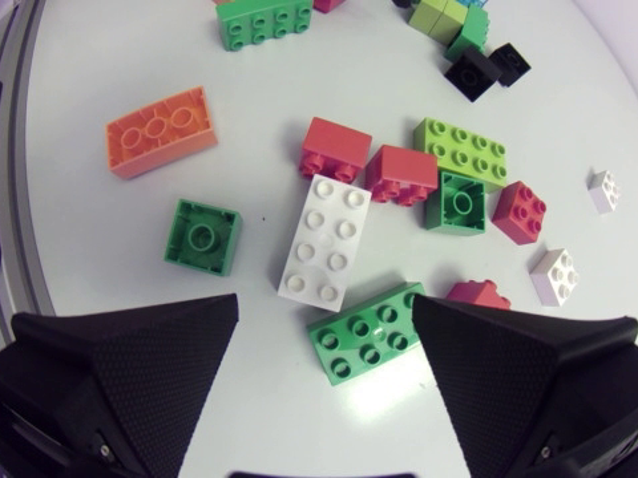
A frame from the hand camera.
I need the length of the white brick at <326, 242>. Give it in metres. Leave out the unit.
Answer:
0.063
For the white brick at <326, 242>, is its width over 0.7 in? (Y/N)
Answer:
Y
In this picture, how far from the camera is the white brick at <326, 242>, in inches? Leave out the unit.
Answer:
5.7
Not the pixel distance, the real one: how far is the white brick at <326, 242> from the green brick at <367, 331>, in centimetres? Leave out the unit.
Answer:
4.8
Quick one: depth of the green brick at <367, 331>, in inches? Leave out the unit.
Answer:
5.5
